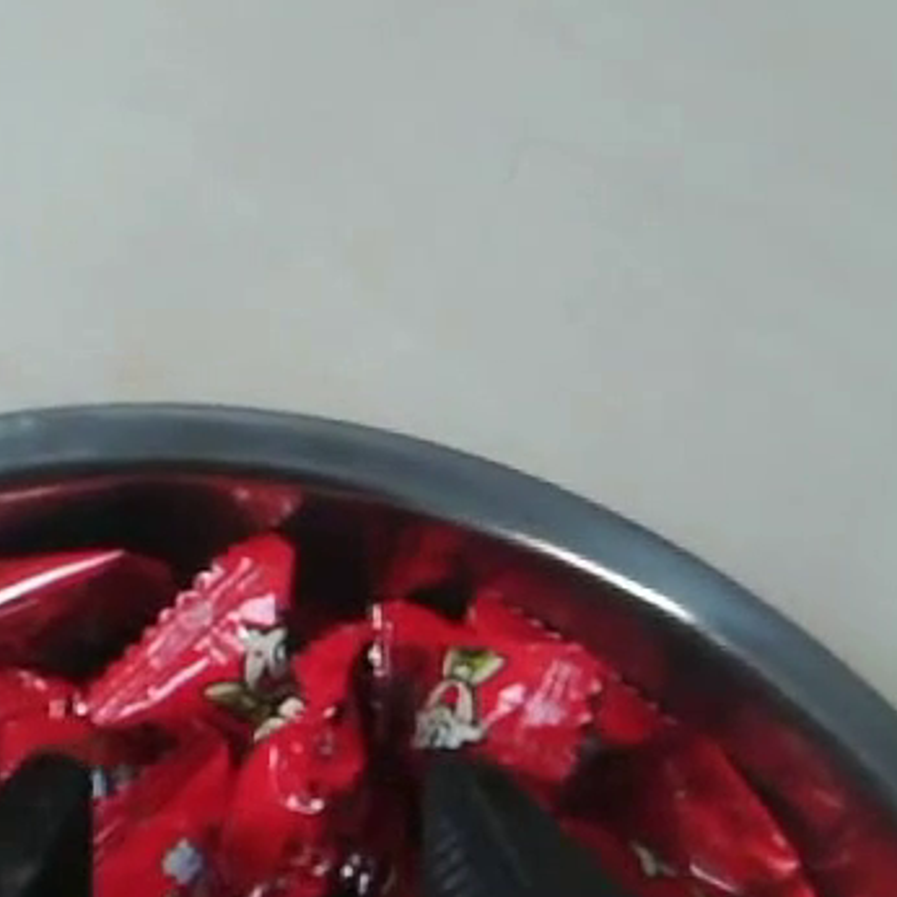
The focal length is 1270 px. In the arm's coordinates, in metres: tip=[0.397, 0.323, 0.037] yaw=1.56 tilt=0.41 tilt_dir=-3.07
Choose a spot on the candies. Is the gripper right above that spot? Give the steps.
Candies: at (232, 688)
Going straight down, the gripper lands at: (264, 794)
Error right in the picture ≈ -0.004 m
Error up in the picture ≈ 0.011 m
Picture right, in the arm's axes = (cos(yaw), sin(yaw)) = (cos(1.56), sin(1.56)) = (0.011, 1.000)
Picture up, in the arm's axes = (-sin(yaw), cos(yaw)) = (-1.000, 0.011)
Move = error right × picture right + error up × picture up = -0.004 × (0.011, 1.000) + 0.011 × (-1.000, 0.011) = (-0.011, -0.004) m
Target = tip + move = (0.397, 0.323) + (-0.011, -0.004) = (0.386, 0.319) m
Distance to move = √((-0.011)² + (-0.004)²) = 0.012 m
Lined up (within 0.02 m)? 0.012 < 0.02, so yes
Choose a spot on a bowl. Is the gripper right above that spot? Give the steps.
Bowl: at (221, 431)
Going straight down, the gripper lands at: (264, 794)
Error right in the picture ≈ -0.005 m
Error up in the picture ≈ 0.041 m
Picture right, in the arm's axes = (cos(yaw), sin(yaw)) = (cos(1.56), sin(1.56)) = (0.011, 1.000)
Picture up, in the arm's axes = (-sin(yaw), cos(yaw)) = (-1.000, 0.011)
Move = error right × picture right + error up × picture up = -0.005 × (0.011, 1.000) + 0.041 × (-1.000, 0.011) = (-0.041, -0.005) m
Target = tip + move = (0.397, 0.323) + (-0.041, -0.005) = (0.356, 0.318) m
Distance to move = √((-0.041)² + (-0.005)²) = 0.041 m
Lined up (within 0.02 m)? 0.041 ≥ 0.02, so no
